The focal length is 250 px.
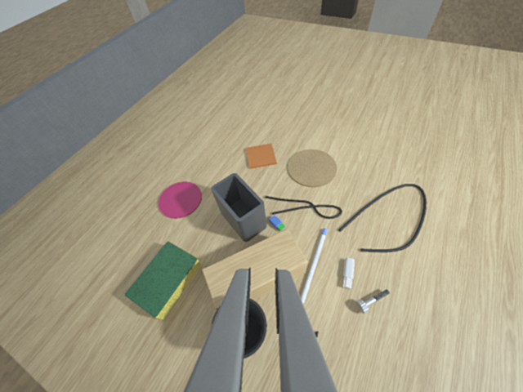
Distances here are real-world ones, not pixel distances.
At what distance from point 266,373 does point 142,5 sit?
96.33 inches

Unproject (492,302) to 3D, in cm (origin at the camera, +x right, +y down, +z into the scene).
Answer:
(34.4, 15.9, 37.3)

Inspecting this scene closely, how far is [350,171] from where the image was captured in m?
0.530

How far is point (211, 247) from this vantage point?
0.457m

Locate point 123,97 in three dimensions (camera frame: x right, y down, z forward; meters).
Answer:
(-0.377, -0.270, 0.687)

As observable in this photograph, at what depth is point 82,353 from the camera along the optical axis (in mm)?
377

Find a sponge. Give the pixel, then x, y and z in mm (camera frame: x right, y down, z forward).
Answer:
(163, 280), at (-155, 134, 398)

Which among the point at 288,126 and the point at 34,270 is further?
the point at 288,126

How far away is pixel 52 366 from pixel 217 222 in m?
0.322

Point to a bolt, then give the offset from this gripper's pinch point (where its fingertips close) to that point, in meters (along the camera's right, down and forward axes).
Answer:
(370, 301), offset (0.162, 0.128, 0.279)

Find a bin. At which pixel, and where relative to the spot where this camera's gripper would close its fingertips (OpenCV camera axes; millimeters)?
[241, 206], offset (-40, -9, 403)

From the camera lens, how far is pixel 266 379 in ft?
1.123

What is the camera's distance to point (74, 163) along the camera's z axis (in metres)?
0.607

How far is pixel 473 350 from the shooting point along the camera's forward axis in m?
0.343

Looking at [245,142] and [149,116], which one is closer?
[245,142]

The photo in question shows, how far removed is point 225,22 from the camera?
93.7cm

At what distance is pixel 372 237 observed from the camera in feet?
1.458

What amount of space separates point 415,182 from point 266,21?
0.839 meters

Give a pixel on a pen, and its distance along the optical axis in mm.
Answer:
(313, 265), 417 mm

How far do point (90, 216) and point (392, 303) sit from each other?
58.1 cm

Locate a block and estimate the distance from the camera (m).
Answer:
(260, 265), 0.373 m

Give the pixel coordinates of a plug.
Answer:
(348, 273)

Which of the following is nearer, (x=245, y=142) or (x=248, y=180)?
(x=248, y=180)
